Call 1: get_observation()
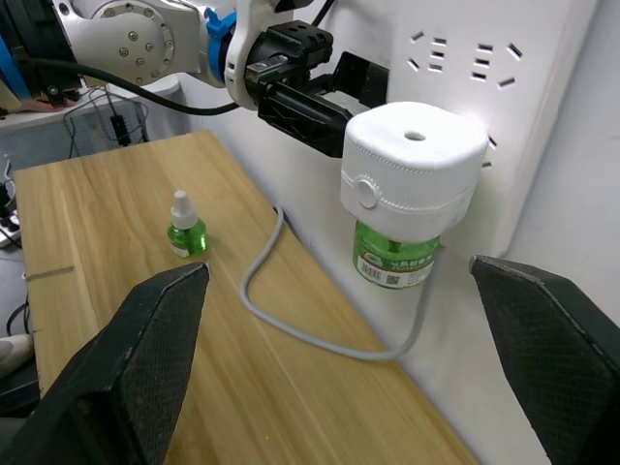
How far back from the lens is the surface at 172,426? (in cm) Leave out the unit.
7.5

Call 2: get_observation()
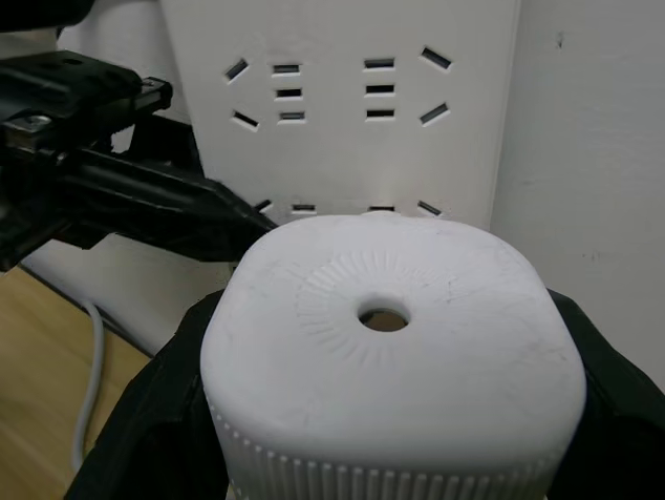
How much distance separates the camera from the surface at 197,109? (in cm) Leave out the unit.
12.0

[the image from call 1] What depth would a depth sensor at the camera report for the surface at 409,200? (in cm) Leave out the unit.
16.1

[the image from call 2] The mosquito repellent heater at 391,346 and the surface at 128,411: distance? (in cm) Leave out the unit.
4.0

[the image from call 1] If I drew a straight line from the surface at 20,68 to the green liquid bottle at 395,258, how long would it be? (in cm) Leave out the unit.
24.3

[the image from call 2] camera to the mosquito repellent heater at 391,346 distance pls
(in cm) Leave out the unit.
6.3

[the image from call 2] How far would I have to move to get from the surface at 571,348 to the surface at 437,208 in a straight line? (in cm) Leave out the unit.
7.1

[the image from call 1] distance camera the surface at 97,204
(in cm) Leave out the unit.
50.5

